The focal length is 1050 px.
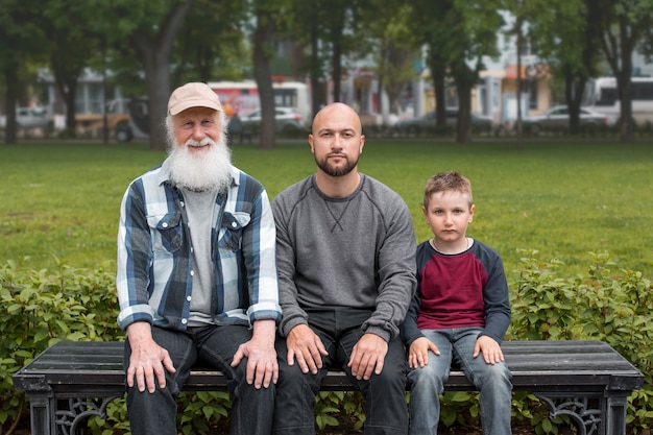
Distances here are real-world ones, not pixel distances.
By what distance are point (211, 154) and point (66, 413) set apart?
1280 millimetres

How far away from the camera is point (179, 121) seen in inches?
186

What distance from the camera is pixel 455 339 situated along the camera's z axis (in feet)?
15.3

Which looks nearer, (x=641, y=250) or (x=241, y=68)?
(x=641, y=250)

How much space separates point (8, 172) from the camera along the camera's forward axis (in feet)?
79.4

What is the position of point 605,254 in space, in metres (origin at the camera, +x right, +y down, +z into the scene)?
(1.49, 0.19, 5.58)

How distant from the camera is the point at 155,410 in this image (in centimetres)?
412

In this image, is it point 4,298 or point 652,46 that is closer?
point 4,298

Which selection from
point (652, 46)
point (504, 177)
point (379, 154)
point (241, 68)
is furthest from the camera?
point (241, 68)

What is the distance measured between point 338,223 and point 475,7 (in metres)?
28.7

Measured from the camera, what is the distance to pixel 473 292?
4.75 m

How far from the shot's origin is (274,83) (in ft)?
218

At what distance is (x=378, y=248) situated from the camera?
4742 mm

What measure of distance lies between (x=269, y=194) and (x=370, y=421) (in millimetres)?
13046

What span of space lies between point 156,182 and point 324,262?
0.83 metres

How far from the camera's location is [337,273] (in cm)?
471

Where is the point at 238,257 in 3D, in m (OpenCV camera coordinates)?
(-0.39, 0.18, 4.64)

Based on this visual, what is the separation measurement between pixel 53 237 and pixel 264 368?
8519 millimetres

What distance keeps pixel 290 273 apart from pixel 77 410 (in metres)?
1.10

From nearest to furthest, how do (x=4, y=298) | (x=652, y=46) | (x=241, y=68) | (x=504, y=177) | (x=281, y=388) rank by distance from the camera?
(x=281, y=388) < (x=4, y=298) < (x=504, y=177) < (x=652, y=46) < (x=241, y=68)

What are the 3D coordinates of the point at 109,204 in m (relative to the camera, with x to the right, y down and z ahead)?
(-3.34, -0.19, 16.06)

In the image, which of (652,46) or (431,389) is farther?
(652,46)

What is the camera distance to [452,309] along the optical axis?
476cm
